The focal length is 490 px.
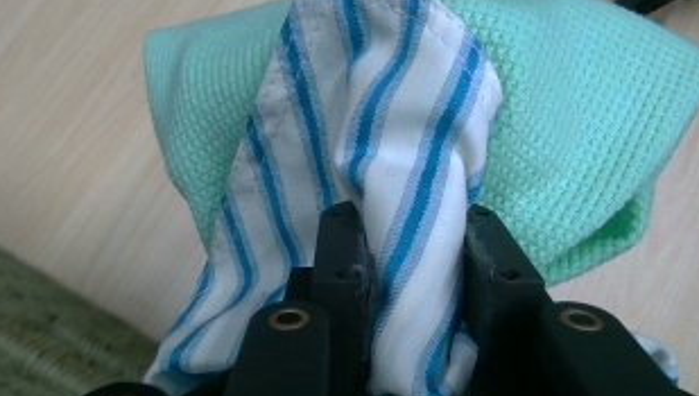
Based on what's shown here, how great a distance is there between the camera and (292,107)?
10.4cm

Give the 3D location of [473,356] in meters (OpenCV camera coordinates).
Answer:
(0.021, 0.027, 0.081)

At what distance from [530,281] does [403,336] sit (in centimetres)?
2.2

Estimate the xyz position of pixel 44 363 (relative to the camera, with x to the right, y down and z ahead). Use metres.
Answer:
(-0.104, 0.056, 0.166)

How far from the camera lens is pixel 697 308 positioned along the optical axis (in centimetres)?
28.4

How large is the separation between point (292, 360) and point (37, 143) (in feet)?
1.080

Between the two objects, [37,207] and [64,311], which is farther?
[37,207]

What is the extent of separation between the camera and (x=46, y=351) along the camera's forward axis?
17.5 cm

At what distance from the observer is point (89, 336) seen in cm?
22.4

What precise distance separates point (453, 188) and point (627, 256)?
25.7 cm

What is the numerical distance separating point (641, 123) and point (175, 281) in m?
0.259

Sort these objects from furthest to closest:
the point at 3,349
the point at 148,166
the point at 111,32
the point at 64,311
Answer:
the point at 111,32 > the point at 148,166 > the point at 64,311 > the point at 3,349

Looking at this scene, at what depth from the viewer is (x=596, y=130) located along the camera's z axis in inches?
4.21

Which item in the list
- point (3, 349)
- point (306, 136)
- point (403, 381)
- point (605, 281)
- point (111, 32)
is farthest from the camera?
point (111, 32)

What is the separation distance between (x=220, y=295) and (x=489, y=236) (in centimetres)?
6.4

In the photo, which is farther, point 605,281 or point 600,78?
point 605,281

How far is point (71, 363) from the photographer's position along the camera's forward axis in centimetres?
17.7

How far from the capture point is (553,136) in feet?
0.344

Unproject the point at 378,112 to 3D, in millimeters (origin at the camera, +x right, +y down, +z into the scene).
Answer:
(6, -16, 92)

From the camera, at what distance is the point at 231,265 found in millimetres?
118

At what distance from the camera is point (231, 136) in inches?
4.78

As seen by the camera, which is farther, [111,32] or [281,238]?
[111,32]

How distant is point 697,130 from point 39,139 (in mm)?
433
